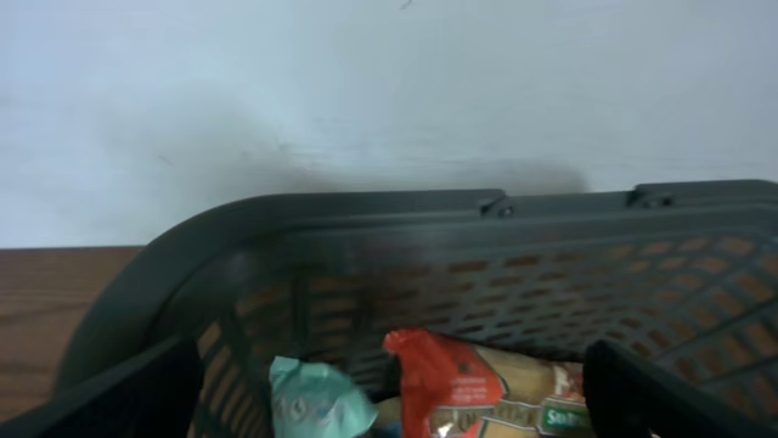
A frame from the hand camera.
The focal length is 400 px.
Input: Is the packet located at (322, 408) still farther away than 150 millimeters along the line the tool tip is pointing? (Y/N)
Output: N
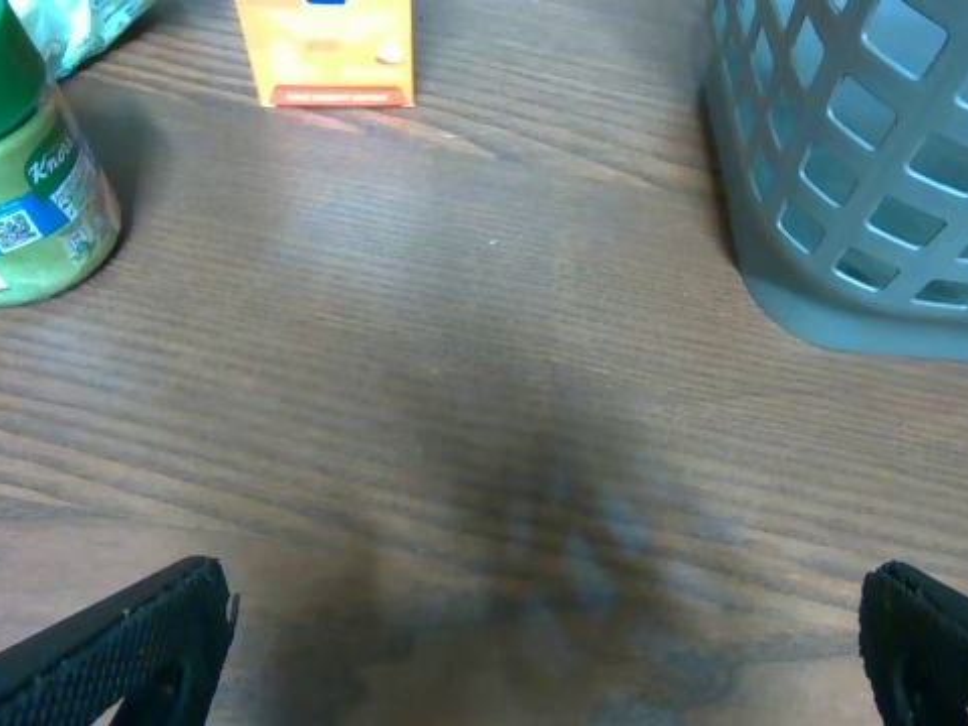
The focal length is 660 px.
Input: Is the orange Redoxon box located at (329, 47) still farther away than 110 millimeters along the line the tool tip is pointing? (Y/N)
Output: Y
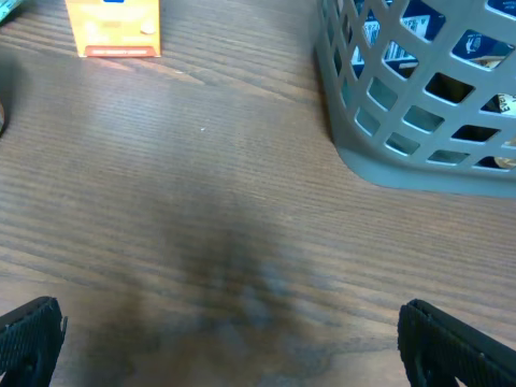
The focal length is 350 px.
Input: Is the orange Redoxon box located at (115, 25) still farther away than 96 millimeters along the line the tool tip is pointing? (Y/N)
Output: Y
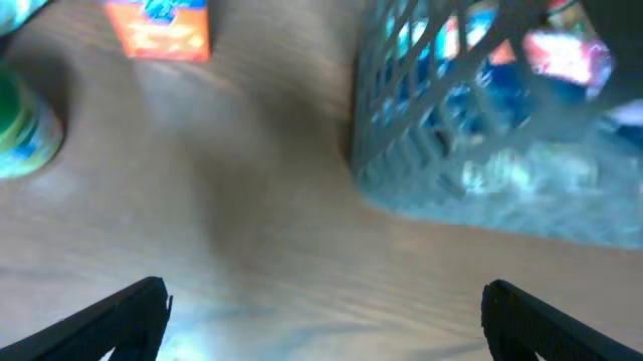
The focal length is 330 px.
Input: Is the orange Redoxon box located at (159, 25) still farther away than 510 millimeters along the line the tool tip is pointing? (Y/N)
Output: N
